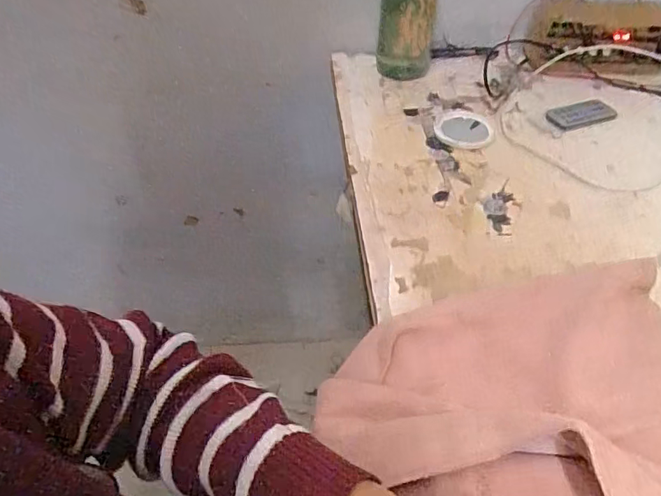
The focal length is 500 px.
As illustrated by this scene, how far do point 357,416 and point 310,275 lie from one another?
0.786 meters

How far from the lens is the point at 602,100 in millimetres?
659

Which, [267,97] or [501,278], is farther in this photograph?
[267,97]

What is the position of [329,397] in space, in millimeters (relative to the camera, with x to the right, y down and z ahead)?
(0, 113, 377)

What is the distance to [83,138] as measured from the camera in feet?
2.907

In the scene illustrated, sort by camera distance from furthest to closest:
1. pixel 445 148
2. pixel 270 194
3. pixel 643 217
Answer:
pixel 270 194 > pixel 445 148 > pixel 643 217

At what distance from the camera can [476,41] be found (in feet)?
2.777

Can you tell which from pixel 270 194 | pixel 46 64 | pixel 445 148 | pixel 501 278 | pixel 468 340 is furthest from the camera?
pixel 270 194

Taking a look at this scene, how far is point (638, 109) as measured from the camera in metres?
0.643

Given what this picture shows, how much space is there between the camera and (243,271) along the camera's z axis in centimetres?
116.2

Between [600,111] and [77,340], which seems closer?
[77,340]

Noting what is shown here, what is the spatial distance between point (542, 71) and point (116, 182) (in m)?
0.742

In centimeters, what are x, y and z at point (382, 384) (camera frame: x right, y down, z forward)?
(3.9, 10.2, 37.0)

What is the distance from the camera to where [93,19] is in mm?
736

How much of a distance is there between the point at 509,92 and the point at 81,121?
704 mm

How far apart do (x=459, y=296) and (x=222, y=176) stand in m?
0.683

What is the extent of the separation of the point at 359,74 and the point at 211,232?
0.543 meters

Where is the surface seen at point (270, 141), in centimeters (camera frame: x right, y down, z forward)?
(-11.0, -19.6, 91.1)

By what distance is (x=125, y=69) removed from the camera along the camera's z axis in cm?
79.7

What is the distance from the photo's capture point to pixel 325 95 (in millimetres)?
806

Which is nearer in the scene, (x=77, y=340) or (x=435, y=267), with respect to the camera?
(x=77, y=340)

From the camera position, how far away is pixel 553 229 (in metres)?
0.490

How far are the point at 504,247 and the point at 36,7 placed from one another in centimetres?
75.1
